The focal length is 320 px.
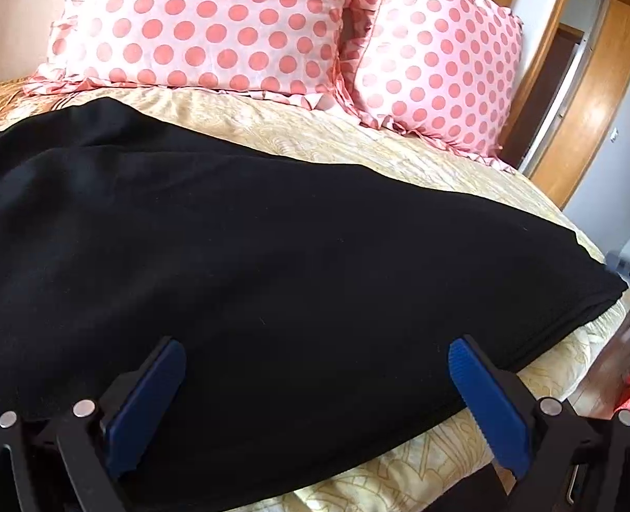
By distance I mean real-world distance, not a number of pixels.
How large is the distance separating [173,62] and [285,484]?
1.469ft

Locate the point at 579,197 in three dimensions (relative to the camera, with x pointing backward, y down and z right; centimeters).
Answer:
(-131.5, -32.5, 147.9)

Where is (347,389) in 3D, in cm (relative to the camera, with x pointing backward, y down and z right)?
(-11.6, 5.2, 1.2)

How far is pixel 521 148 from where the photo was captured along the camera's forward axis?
5.036ft

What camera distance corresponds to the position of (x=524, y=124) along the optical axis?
4.824ft

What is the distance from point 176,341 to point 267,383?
0.118 ft

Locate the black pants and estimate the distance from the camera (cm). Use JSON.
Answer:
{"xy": [226, 245], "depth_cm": 15.2}

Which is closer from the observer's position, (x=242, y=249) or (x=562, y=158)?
(x=242, y=249)

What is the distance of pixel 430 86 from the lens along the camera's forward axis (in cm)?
47.1

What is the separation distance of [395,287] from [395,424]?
80 millimetres

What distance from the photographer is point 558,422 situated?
0.054m

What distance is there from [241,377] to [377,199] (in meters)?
0.154

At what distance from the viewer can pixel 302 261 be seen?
0.162 m

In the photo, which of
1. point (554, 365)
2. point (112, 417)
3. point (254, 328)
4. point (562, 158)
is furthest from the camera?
point (562, 158)

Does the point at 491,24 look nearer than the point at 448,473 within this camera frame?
No

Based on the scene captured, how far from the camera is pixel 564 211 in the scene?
140.4 centimetres

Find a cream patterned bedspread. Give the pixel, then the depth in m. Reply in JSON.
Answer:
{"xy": [372, 151], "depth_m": 0.373}

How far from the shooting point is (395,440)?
102 mm

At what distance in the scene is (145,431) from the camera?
2.79 inches
